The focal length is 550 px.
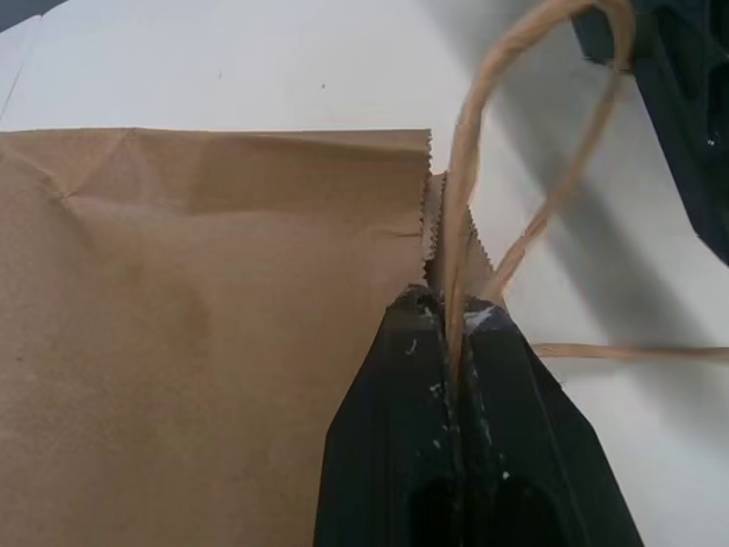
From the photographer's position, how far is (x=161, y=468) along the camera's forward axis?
0.101m

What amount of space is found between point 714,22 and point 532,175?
0.400ft

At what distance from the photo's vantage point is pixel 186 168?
0.128 metres

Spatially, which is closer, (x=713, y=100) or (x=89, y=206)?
(x=713, y=100)

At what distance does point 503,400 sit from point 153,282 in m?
0.087

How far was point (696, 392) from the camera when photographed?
0.144 m

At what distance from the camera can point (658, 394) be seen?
147 millimetres

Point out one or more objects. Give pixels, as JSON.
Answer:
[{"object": "tan cord handle", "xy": [461, 175]}]

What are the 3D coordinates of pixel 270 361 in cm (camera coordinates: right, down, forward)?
(-1.8, 1.7, 10.7)

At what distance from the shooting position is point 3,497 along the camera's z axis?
0.340 ft

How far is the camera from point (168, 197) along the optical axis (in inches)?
5.15

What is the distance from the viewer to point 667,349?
15.3 centimetres

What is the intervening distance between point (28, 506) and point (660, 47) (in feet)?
0.437

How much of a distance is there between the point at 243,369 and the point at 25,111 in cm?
40.4

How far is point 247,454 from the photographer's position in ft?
0.322

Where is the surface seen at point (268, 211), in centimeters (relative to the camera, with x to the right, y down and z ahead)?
(-2.1, -1.4, 12.5)

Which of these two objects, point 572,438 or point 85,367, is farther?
point 85,367

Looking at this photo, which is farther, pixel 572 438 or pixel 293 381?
pixel 293 381
